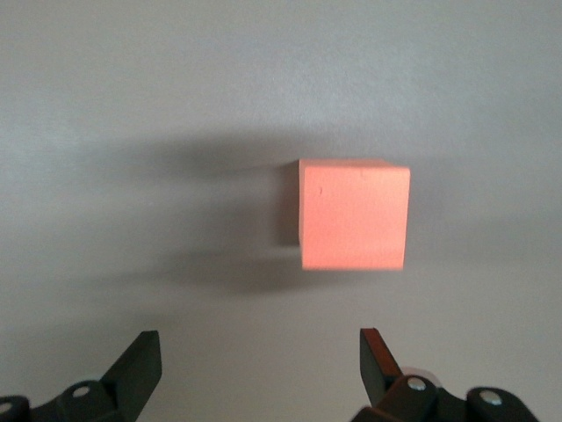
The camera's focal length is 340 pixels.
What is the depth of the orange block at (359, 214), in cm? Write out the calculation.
True size ≈ 6.3 cm
Endpoints: (299, 214), (407, 214)
Size in the image = 407 - 299 = 108 px
Distance = focal length · true size / size in the image = 340 · 6.3 / 108 = 19.8 cm
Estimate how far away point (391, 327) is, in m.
0.282
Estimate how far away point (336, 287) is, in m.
0.274
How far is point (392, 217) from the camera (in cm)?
19.9
